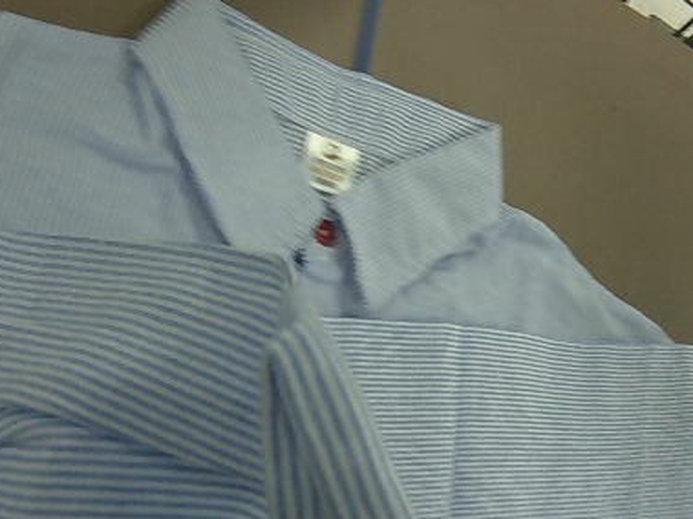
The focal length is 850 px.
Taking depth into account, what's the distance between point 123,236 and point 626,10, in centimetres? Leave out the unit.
41.9

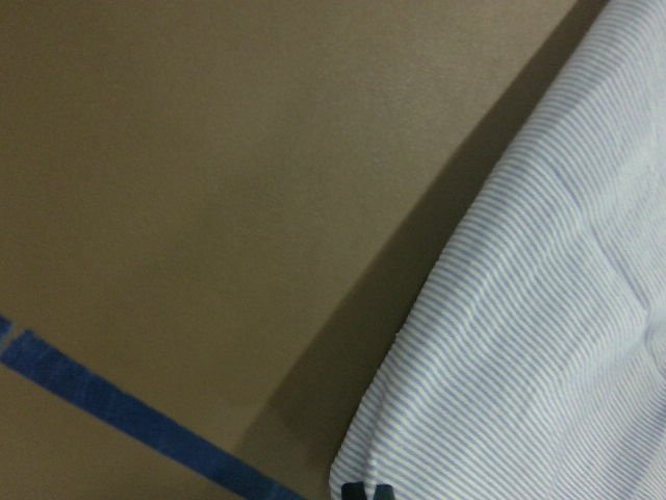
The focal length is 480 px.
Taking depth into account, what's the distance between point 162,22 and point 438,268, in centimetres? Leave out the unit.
12.0

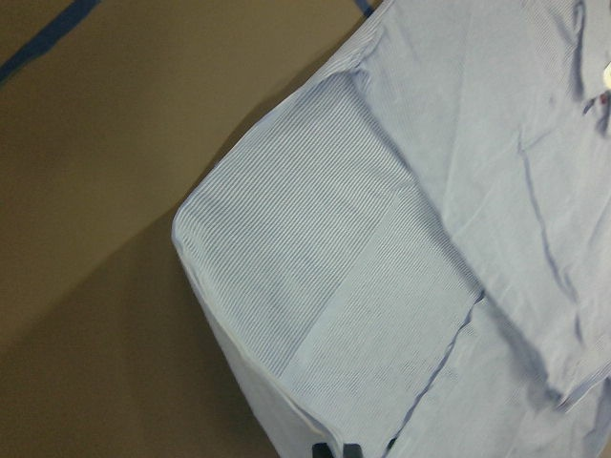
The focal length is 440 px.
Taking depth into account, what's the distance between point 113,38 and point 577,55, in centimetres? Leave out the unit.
45.8

